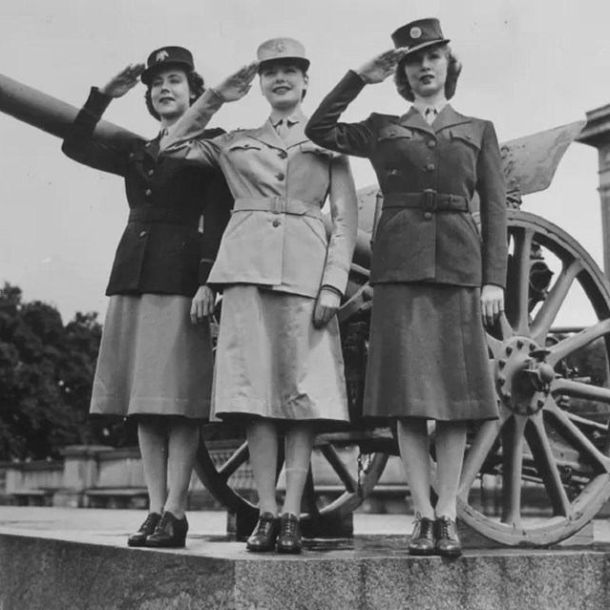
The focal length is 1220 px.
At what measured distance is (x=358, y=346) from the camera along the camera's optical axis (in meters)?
5.55

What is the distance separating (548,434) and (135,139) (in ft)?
8.86

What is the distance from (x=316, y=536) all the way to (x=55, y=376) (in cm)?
3359

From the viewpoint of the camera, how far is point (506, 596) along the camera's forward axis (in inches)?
192

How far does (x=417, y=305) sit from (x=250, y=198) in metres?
0.80

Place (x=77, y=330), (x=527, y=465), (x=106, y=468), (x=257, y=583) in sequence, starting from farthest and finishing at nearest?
(x=77, y=330)
(x=106, y=468)
(x=527, y=465)
(x=257, y=583)

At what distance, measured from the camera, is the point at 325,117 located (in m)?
4.86

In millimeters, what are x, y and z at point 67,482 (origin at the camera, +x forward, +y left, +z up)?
(24125, 4685, -3499)

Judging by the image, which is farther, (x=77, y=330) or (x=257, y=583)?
(x=77, y=330)

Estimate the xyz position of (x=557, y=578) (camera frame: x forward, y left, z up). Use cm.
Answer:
(506, -104, -113)

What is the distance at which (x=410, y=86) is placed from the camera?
5140 millimetres

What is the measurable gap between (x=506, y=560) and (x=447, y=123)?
1773 mm

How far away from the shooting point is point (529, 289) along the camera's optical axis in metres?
6.38

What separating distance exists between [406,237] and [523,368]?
1315 millimetres

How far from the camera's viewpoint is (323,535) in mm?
7040

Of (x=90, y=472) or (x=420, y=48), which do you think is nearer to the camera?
(x=420, y=48)

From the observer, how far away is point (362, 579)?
452 cm

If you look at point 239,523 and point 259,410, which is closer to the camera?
point 259,410

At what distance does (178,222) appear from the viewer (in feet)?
17.4

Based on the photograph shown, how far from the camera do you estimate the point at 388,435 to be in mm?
5942

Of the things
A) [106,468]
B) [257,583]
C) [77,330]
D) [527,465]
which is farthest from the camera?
[77,330]

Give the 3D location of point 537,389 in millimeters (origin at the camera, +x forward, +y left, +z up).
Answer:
(5821, -1107, -404)

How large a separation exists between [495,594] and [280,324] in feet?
4.48
